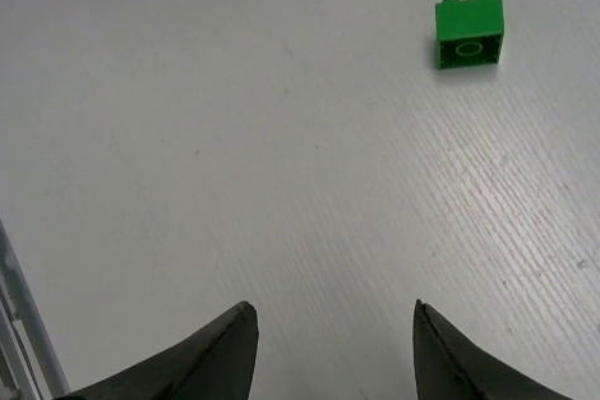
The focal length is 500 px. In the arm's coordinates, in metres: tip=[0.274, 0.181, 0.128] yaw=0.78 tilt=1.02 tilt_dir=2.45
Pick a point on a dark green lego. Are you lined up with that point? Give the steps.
Dark green lego: at (470, 24)
Where the gripper would land if lowered straight down: (379, 318)
Offset right in the picture ≈ 0.048 m
Offset up in the picture ≈ 0.138 m
Picture right, in the arm's axes = (cos(yaw), sin(yaw)) = (cos(0.78), sin(0.78)) = (0.711, 0.703)
Picture up, in the arm's axes = (-sin(yaw), cos(yaw)) = (-0.703, 0.711)
Move = offset right × picture right + offset up × picture up = 0.048 × (0.711, 0.703) + 0.138 × (-0.703, 0.711) = (-0.063, 0.132) m
Goal = tip + move = (0.274, 0.181) + (-0.063, 0.132) = (0.211, 0.313) m
Distance to move = √((-0.063)² + 0.132²) = 0.146 m
Lined up (within 0.02 m)? 0.146 ≥ 0.02, so no
